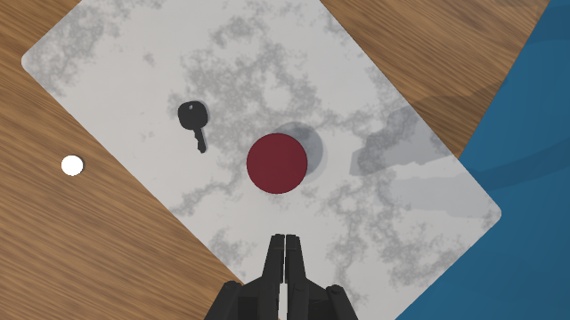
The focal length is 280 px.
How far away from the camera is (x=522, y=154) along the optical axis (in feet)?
4.220

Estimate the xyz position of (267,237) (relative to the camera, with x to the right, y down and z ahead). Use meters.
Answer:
(-0.017, 0.076, 0.273)

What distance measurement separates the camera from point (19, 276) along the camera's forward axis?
0.855 feet

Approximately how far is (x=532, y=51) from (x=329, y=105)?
152.8cm

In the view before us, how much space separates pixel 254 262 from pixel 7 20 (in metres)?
0.314

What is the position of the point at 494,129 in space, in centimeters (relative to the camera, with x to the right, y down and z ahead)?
(95.9, -14.0, 127.0)

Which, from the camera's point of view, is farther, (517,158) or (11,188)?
(517,158)

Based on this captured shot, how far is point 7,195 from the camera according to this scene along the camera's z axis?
0.256 meters

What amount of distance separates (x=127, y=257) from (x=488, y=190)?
1.496m

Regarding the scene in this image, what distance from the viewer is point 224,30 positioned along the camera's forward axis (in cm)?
25.8

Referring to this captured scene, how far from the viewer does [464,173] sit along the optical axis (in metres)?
0.282

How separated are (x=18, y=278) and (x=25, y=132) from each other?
5.41 inches

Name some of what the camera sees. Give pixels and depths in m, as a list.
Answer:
- cylinder [277,164]: 0.242 m
- coin [72,164]: 0.256 m
- key [194,120]: 0.258 m

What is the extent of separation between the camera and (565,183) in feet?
4.298

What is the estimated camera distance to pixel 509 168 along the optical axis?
4.220ft

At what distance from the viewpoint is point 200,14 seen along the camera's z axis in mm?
256

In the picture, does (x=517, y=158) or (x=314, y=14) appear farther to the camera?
(x=517, y=158)

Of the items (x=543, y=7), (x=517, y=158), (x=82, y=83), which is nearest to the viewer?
(x=82, y=83)
